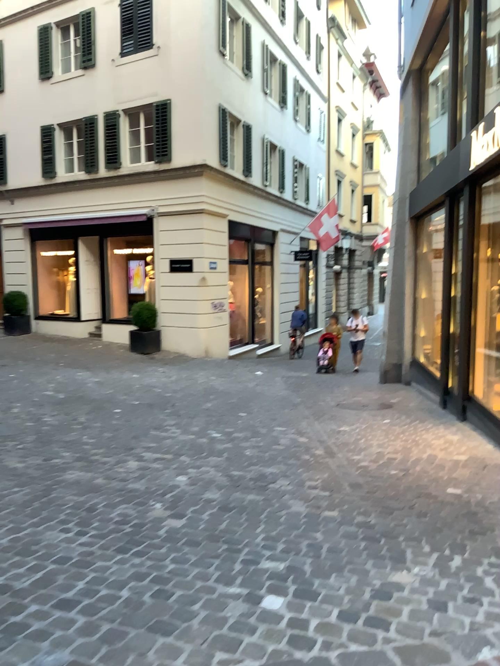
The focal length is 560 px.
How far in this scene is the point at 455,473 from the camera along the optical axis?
409 cm

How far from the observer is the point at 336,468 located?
4184 millimetres

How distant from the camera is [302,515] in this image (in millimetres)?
3096

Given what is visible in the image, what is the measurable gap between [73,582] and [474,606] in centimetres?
159

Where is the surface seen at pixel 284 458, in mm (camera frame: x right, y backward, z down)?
(282, -4480, 1068)

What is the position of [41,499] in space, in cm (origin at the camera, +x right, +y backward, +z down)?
(-122, -326, 102)

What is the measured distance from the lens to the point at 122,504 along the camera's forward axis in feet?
10.5

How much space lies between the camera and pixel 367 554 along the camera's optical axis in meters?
2.59

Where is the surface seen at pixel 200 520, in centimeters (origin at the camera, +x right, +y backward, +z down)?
(-26, -297, 104)

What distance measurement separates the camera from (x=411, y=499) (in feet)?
11.3

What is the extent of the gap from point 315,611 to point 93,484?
196 cm

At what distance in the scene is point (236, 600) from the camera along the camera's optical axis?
2.14 m

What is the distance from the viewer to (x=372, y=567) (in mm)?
2455

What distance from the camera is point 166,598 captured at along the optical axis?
2156mm
